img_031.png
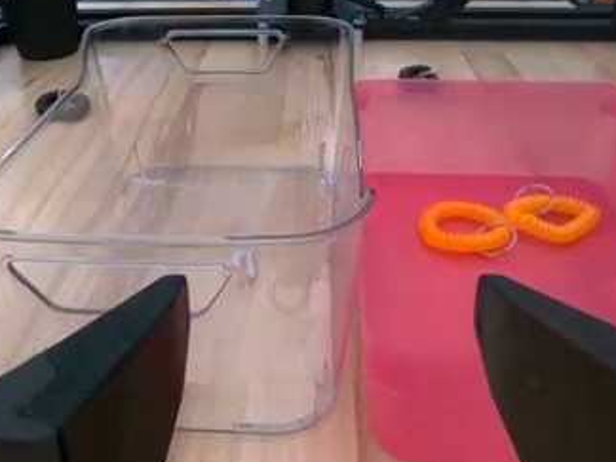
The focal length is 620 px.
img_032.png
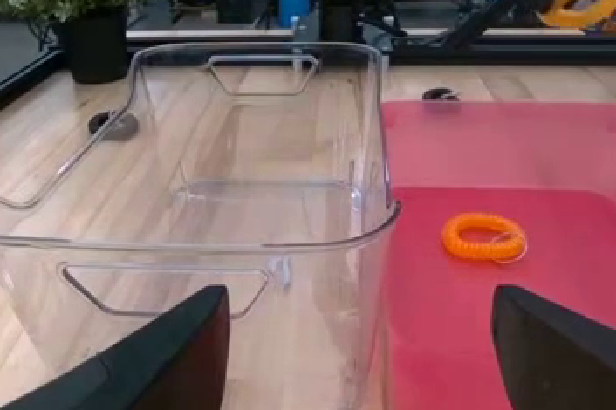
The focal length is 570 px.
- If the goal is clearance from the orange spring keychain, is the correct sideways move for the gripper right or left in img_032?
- left
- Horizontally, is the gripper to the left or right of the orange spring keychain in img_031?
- left
